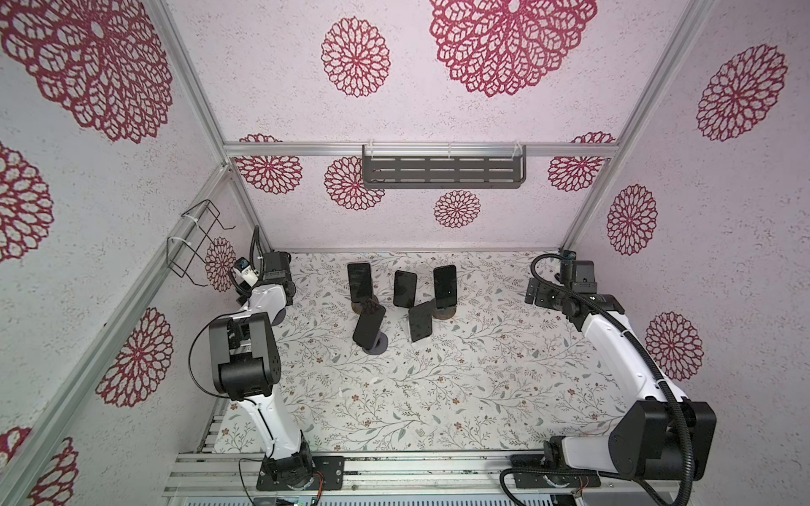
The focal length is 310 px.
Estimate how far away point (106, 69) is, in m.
0.592
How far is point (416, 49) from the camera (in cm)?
76.9
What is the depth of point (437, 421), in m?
0.834
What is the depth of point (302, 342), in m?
0.987
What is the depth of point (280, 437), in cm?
60.8
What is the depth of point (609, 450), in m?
0.485
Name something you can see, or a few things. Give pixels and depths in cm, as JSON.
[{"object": "grey round stand front", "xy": [381, 343], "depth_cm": 98.4}]
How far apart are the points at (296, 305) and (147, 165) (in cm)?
54.8
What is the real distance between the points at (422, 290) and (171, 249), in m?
0.729
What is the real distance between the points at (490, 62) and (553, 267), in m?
0.728
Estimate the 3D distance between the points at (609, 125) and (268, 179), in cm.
106.1
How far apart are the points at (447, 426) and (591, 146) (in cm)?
92.9
